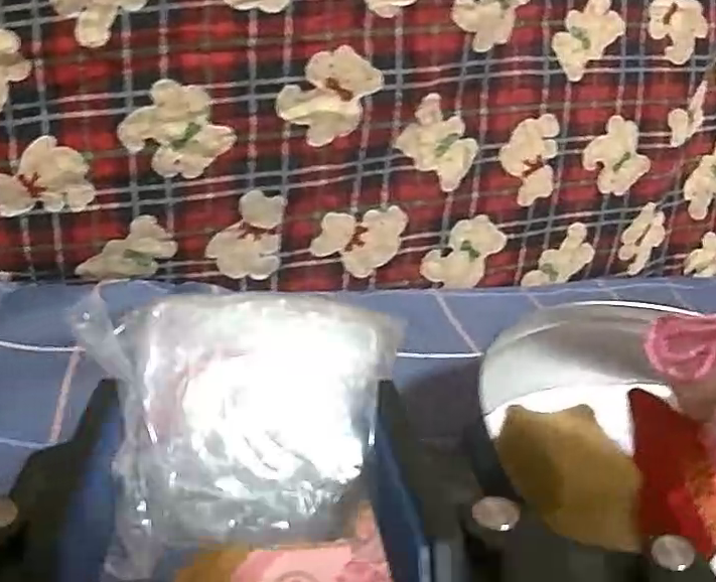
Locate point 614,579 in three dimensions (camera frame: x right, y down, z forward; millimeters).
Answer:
(38, 41, 76)

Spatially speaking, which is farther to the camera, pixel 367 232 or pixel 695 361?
pixel 367 232

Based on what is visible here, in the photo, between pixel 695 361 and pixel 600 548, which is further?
pixel 695 361

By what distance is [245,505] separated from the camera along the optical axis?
106mm

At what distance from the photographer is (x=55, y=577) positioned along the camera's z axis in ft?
0.216

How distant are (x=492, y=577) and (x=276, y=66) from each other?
38.3 centimetres

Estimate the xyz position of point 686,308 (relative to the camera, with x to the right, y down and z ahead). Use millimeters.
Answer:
(322, 22, 540)

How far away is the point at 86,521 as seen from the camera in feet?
0.265

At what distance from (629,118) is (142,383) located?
0.530 metres

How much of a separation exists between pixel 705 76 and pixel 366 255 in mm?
381

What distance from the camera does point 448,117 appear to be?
18.47 inches

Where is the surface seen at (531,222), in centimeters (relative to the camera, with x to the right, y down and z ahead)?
(15.6, -5.9, 53.4)

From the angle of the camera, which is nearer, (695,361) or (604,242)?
(695,361)

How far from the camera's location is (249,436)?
107mm

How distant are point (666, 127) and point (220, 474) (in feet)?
1.832

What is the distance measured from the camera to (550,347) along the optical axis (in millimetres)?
352

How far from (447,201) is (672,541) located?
44.0cm

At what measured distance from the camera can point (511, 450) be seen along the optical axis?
0.224 m

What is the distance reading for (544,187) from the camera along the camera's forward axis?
0.522m

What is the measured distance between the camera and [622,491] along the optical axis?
8.25 inches

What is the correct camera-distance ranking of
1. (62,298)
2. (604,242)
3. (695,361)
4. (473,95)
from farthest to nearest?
(604,242) → (473,95) → (62,298) → (695,361)

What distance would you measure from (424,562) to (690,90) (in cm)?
57.5

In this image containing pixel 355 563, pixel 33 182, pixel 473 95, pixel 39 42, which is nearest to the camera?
pixel 355 563
